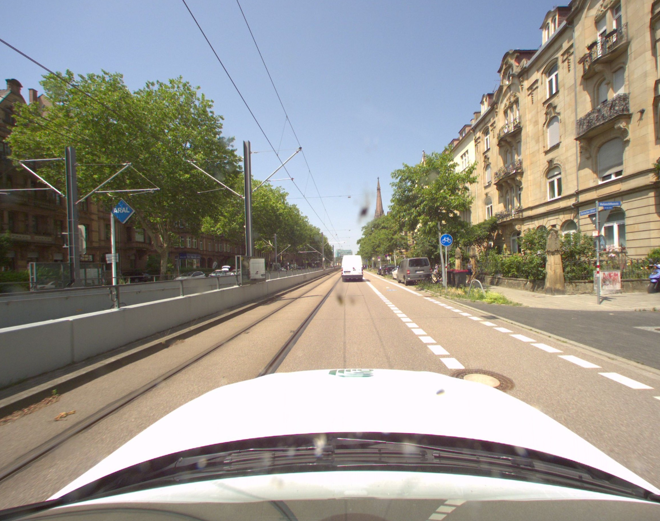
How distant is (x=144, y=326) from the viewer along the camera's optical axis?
596 centimetres

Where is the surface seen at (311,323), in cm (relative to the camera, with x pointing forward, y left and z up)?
(762, 49, -171)

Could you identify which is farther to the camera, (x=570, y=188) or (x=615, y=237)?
(x=570, y=188)

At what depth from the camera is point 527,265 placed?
12567mm

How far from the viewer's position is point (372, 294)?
1495 cm

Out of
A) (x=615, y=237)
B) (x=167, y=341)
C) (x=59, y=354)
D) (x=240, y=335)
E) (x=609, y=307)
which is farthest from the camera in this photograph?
(x=615, y=237)

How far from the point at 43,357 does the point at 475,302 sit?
1172 cm

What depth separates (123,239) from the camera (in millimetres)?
41189

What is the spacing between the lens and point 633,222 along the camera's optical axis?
1282 centimetres

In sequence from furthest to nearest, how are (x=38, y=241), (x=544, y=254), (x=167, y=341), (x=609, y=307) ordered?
1. (x=38, y=241)
2. (x=544, y=254)
3. (x=609, y=307)
4. (x=167, y=341)

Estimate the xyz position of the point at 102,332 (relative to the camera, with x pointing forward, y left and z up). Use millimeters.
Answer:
(4979, 3879, -1220)

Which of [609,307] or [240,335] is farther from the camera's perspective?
[609,307]

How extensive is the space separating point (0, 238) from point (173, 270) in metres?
20.8

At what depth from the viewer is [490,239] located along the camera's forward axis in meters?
28.0

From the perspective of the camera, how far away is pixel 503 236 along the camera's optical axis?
24.4 metres

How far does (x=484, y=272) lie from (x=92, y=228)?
44.4 m

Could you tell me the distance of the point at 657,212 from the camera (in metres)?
11.9

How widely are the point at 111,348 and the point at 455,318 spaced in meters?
7.96

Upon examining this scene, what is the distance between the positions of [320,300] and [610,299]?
11.3m

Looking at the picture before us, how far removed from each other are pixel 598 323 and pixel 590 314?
141 centimetres

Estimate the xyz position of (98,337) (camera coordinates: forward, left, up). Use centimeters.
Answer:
(489, 388, -129)

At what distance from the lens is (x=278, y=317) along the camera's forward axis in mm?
8628

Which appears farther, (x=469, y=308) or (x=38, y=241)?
(x=38, y=241)
